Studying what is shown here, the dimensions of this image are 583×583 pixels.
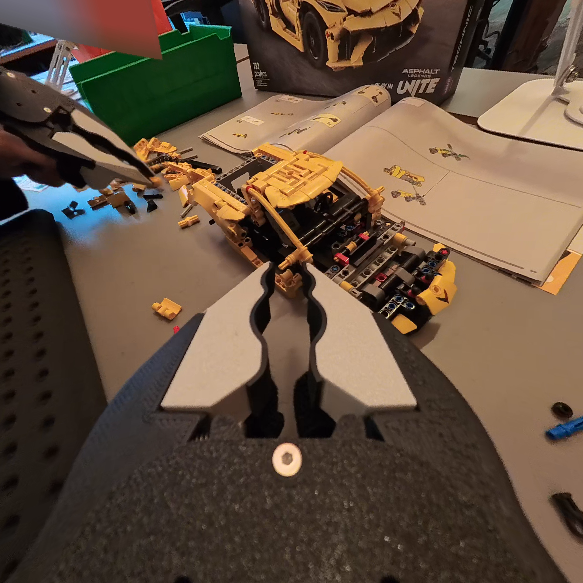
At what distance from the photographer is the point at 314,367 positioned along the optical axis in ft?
0.24

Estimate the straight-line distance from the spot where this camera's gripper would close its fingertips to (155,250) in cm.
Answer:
20.2

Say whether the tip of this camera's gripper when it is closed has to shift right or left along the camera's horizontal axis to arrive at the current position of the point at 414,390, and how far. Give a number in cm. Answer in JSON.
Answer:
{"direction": "right", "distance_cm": 3.4}

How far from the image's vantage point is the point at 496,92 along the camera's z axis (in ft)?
1.16

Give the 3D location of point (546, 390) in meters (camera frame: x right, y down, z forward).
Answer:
(0.150, 0.058, 0.144)

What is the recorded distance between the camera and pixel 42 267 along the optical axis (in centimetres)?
26.3

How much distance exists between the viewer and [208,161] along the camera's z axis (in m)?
0.38

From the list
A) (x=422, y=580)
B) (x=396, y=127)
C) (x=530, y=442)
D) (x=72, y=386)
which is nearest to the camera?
(x=422, y=580)

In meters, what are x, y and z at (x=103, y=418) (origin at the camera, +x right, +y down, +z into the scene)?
(-0.047, 0.032, 0.061)

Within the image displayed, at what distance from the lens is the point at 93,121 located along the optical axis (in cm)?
30.8

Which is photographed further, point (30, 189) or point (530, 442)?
point (30, 189)

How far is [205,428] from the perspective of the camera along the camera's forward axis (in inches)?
2.44

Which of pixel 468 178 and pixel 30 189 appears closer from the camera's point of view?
pixel 468 178

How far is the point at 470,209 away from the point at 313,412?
0.23 meters

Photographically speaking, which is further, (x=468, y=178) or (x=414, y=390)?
(x=468, y=178)

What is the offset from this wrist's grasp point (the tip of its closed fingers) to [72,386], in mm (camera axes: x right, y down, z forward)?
(-159, 85, 26)

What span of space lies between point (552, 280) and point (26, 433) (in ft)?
1.25

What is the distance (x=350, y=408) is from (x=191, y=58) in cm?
61.3

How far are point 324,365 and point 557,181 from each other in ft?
1.05

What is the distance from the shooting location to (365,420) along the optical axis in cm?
6.3

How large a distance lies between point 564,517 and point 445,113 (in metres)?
0.39

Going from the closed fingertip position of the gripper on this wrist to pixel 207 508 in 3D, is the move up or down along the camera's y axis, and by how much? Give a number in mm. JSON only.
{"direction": "down", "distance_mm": 54}

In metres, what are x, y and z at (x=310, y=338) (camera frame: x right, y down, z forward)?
(0.014, 0.033, 0.173)

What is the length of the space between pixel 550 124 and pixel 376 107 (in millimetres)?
201

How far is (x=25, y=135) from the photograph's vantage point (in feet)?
0.83

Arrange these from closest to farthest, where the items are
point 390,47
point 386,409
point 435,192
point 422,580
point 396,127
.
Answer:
point 422,580
point 386,409
point 435,192
point 396,127
point 390,47

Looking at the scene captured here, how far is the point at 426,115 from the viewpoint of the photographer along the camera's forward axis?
0.31 meters
